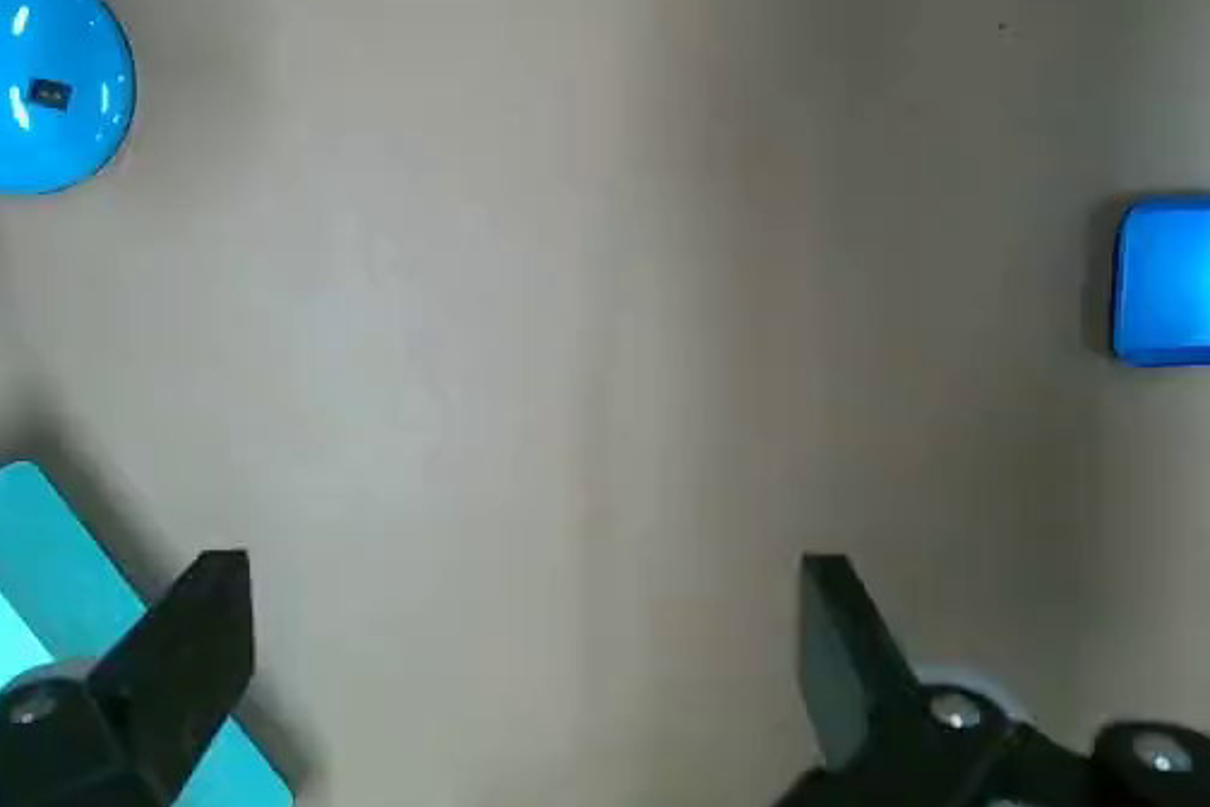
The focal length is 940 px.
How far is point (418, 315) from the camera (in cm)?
59.0
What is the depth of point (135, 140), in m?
0.57
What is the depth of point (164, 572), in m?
0.62
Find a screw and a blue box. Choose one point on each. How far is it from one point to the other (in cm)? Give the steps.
Screw: at (1155, 750), depth: about 8.9 cm
Blue box: at (1187, 250), depth: about 55.6 cm
Offset across the image: about 31.5 cm
Depth offset = 55.6 - 8.9 = 46.7 cm
Total distance = sqrt(offset across the image^2 + depth offset^2) = sqrt(31.5^2 + 46.7^2) = 56.3 cm
